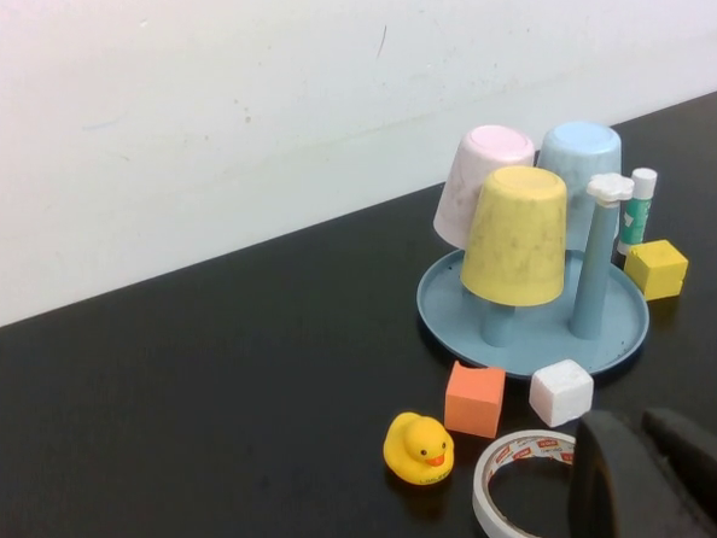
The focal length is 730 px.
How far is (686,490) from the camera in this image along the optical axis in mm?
90

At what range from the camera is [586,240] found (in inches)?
24.09

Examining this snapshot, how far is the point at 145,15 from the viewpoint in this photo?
58.5 cm

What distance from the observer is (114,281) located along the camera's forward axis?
691 millimetres

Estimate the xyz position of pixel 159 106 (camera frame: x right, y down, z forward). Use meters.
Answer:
(-0.169, -0.139, 0.630)

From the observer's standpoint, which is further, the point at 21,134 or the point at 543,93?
the point at 543,93

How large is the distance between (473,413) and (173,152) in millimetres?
350

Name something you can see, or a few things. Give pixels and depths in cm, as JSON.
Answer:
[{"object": "yellow cup", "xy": [517, 237], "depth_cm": 52.6}, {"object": "light blue cup stand", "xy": [625, 331], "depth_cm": 63.5}, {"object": "white flower knob", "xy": [611, 189], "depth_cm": 54.4}]

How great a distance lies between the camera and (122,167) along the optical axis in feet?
2.091

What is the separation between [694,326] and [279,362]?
0.358m

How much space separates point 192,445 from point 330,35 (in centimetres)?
39.6

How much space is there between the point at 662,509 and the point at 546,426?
1.582ft

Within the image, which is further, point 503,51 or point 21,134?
point 503,51

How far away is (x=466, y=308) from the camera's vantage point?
2.158ft

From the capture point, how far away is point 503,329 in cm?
61.3

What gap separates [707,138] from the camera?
975 mm

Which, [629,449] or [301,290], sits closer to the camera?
[629,449]

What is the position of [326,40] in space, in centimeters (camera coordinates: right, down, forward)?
(-3.0, -21.5, 69.4)
